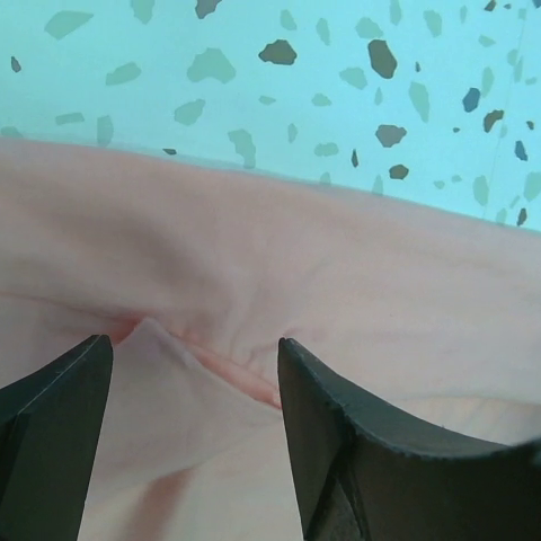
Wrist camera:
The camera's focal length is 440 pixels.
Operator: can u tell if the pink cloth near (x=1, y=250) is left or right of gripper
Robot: left
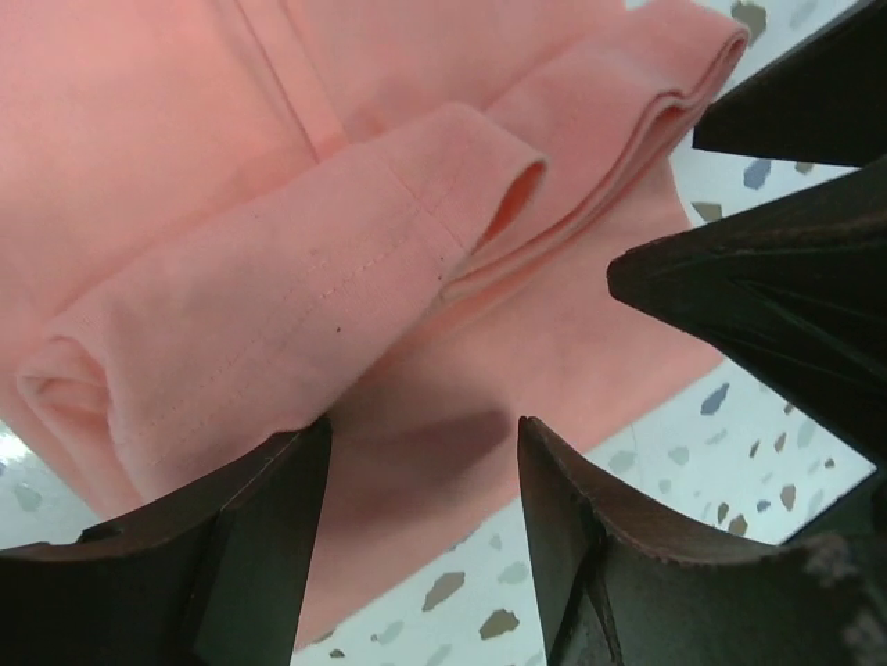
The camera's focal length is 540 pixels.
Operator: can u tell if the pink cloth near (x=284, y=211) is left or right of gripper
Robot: left
